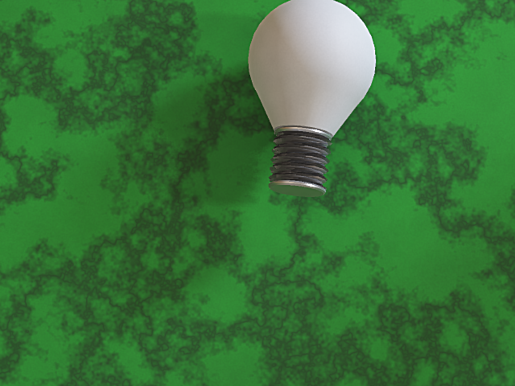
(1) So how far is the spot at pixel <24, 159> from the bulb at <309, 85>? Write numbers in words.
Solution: One hundred thirty-nine millimetres.
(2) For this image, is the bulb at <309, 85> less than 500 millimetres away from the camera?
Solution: No.
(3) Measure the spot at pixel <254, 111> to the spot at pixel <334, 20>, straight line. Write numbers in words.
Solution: Sixty-eight millimetres.
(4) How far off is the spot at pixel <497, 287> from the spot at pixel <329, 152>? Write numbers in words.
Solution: Ninety-eight millimetres.
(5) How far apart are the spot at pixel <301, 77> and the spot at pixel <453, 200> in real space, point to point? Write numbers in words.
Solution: Ninety-seven millimetres.
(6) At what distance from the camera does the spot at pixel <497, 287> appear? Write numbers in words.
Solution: Six hundred fifty-six millimetres.
